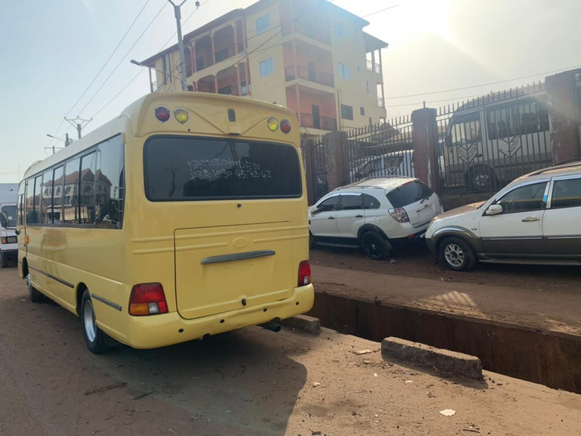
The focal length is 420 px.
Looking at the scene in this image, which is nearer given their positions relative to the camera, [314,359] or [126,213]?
[126,213]

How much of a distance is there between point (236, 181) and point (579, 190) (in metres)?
5.32

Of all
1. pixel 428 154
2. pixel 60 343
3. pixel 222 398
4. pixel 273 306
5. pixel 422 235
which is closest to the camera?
pixel 222 398

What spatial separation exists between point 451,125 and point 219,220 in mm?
9287

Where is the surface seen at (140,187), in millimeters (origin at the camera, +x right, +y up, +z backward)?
(-1421, 286, -3975)

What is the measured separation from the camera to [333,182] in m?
14.5

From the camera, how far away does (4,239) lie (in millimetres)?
14656

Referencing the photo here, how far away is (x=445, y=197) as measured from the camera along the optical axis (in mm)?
11367

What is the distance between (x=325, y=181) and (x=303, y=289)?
10736mm

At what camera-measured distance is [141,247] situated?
393 cm

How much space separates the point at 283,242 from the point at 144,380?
6.90ft

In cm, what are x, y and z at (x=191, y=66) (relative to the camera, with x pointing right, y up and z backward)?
(-917, 1407, -3900)

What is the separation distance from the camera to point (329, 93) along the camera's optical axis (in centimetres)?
3553

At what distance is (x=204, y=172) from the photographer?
4371 mm

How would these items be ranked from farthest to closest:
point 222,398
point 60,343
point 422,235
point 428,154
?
1. point 428,154
2. point 422,235
3. point 60,343
4. point 222,398

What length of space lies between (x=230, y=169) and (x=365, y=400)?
8.74ft

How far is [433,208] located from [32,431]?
854 centimetres

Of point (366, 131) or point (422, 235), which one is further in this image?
point (366, 131)

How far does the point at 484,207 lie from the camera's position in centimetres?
757

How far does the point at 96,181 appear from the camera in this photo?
478cm

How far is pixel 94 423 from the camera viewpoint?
359cm

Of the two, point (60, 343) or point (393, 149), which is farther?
point (393, 149)

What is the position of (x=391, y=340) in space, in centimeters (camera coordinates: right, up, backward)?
(113, -138, -471)
